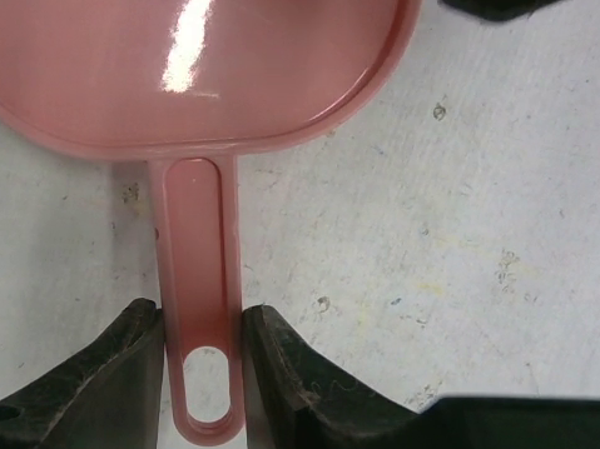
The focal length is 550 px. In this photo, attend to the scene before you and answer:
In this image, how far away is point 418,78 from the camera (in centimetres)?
18.9

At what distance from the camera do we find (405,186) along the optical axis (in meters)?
0.201

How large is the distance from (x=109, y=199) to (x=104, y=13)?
0.055m

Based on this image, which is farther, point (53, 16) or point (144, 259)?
point (144, 259)

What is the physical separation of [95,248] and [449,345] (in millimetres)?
151

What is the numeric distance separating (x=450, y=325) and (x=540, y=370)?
63 millimetres

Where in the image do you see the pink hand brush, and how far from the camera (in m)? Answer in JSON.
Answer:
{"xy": [167, 54], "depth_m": 0.128}

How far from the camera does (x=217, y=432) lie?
160 mm

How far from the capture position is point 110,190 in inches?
6.17

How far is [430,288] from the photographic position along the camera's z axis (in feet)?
0.724

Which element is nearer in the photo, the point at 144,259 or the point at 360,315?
the point at 144,259

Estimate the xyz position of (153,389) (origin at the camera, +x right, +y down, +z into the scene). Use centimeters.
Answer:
(-3.3, 3.7, 11.7)

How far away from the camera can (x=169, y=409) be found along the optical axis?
0.188m

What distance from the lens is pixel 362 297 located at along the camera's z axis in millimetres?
209

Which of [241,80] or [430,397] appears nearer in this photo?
[241,80]

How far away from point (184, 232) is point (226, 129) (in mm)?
28

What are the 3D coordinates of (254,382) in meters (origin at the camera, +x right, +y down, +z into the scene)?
(-0.010, 0.033, 0.113)

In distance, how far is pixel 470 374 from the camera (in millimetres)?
246
